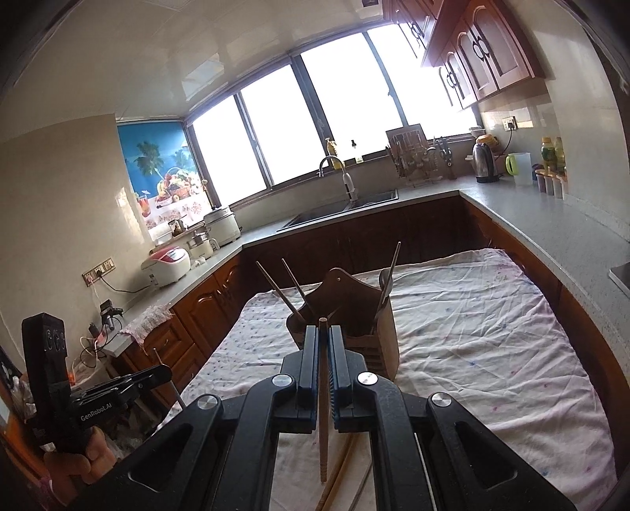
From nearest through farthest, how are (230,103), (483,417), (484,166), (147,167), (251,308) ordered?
(483,417) < (251,308) < (484,166) < (147,167) < (230,103)

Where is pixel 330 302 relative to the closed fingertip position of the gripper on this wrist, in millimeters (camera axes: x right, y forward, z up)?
(15, 251, -14)

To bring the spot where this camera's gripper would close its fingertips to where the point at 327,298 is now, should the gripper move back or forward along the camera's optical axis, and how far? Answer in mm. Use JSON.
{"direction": "forward", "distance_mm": 252}

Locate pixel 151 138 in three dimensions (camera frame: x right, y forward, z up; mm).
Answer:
(-1560, 1595, 1213)

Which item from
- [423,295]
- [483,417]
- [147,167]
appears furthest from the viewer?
[147,167]

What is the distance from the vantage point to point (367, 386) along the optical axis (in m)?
0.075

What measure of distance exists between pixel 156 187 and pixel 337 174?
156.0cm

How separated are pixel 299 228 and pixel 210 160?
61.43 inches

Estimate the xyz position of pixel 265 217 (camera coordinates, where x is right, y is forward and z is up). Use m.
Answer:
(-0.507, 2.159, 0.484)

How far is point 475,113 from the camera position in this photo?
4.404ft

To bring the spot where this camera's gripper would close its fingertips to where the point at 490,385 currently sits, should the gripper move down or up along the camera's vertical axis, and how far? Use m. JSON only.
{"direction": "down", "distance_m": 0.130}

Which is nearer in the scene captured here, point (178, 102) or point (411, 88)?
point (411, 88)

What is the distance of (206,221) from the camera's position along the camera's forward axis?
6.017 ft

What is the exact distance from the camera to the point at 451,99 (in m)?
1.221

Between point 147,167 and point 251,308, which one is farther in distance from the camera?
point 147,167

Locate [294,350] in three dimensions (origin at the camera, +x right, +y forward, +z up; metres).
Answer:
(-0.056, 0.502, -0.173)

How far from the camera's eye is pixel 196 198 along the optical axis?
83.72 inches

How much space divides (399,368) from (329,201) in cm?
169.5

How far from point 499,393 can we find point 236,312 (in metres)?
1.466

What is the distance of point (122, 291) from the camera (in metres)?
1.188

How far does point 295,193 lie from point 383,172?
74.6 cm

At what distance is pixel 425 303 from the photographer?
1.620 feet

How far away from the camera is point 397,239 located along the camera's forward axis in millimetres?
1312

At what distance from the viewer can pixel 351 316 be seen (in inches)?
13.85

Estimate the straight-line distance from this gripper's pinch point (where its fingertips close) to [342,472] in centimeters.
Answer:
24.5

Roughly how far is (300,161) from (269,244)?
0.928 meters

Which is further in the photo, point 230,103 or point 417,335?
point 230,103
